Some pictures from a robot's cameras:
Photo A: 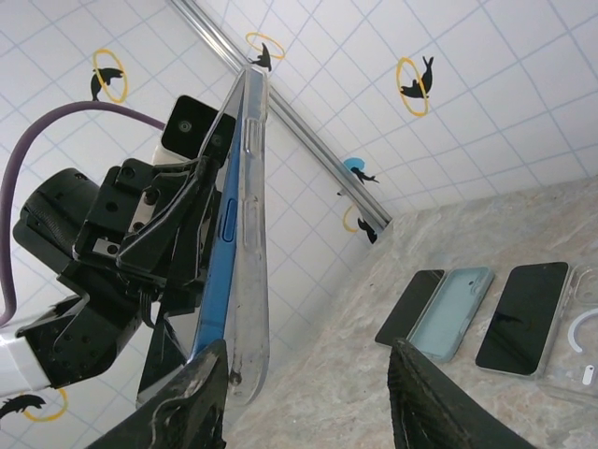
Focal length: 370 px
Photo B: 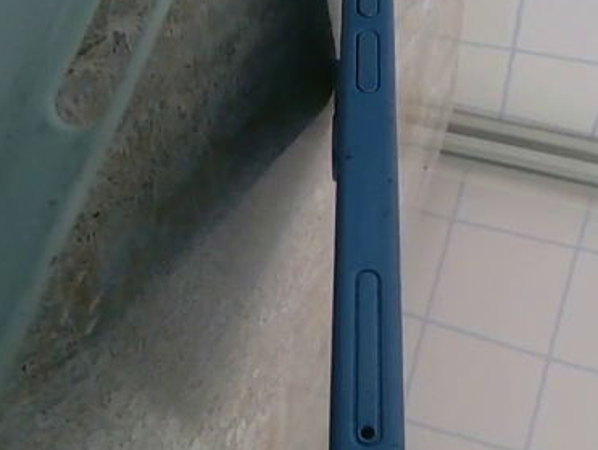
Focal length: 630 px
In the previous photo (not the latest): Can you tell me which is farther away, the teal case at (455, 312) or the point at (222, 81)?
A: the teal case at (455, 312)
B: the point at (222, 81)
B
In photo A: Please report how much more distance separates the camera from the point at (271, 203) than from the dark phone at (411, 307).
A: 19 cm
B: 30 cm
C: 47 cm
B
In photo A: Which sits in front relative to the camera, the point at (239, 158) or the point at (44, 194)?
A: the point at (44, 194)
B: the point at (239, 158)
B
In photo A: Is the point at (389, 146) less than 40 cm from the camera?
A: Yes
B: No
B
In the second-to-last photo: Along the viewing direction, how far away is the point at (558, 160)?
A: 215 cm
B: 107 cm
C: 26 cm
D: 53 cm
D
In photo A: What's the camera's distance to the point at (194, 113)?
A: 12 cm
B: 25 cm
B
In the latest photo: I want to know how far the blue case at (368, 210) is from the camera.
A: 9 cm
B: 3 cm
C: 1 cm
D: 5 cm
A
